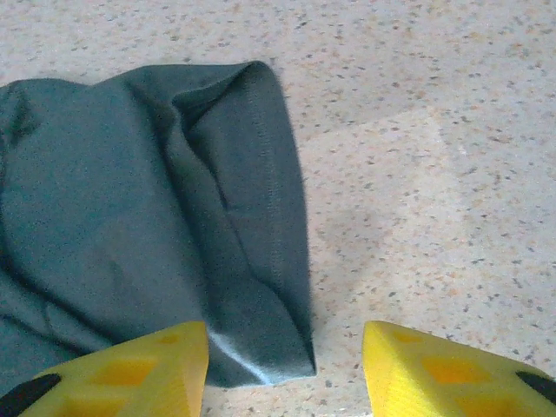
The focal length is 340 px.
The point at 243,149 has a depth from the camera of 0.197 m.
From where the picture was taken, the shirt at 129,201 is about 0.170 m away.
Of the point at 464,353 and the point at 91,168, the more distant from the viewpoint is the point at 91,168.
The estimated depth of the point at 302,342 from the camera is 0.169 m.
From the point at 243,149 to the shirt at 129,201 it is 0.068 m.
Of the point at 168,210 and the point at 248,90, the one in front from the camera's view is the point at 168,210.
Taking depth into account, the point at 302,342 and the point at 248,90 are 0.143 m apart.
